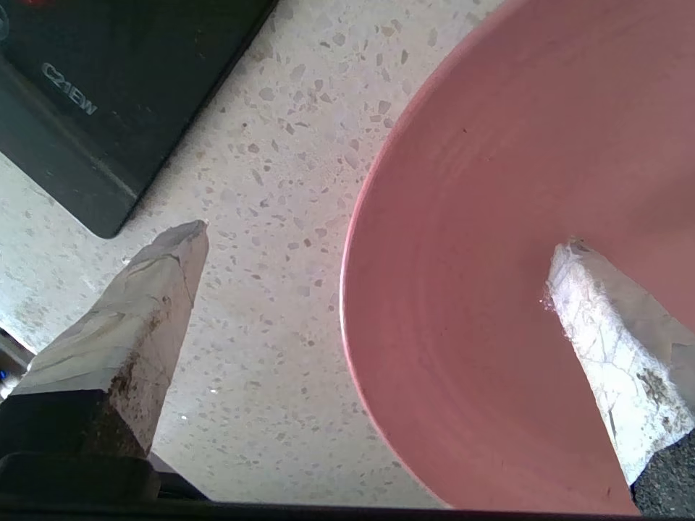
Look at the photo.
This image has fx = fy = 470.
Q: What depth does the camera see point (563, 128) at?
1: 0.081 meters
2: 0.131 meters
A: 2
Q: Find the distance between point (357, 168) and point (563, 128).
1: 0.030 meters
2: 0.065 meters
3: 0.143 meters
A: 2
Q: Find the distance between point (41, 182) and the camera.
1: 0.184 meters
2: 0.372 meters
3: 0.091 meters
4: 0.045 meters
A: 1
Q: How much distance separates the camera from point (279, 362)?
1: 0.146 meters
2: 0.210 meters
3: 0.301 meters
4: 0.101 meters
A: 2
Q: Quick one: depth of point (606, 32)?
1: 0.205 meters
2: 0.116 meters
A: 2
